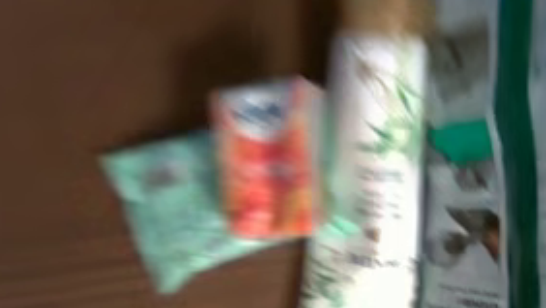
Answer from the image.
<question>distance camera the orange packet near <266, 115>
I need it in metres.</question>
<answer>Close to 0.302 m.</answer>
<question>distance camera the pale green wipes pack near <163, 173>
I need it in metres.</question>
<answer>Close to 0.333 m.</answer>
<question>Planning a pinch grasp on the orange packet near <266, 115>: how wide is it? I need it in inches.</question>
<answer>Around 2.0 in, I'd say.</answer>
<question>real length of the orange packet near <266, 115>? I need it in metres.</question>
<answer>0.074 m, roughly.</answer>
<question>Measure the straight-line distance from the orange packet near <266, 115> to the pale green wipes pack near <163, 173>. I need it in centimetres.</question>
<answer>Straight line: 6.9 cm.</answer>
